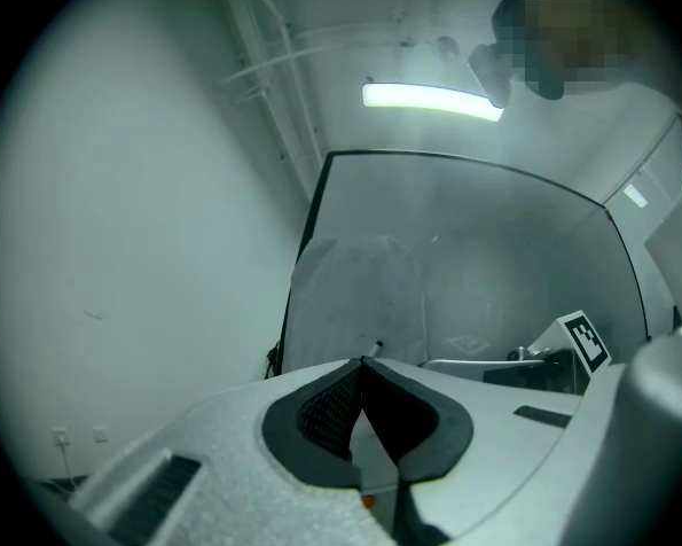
distance the spot at (202, 188) and the box seen at (361, 294)
I need it in centimeters. Digits only.
=> 158.3
distance the spot at (481, 207) and the spot at (366, 194)
I need it in centimeters. Digits only.
=> 25.7
distance the spot at (448, 333) and the spot at (339, 143)
I need it in centimeters. Digits only.
=> 260.2
distance the spot at (483, 360) and the spot at (357, 267)
I need it in centimeters. Digits only.
=> 24.4
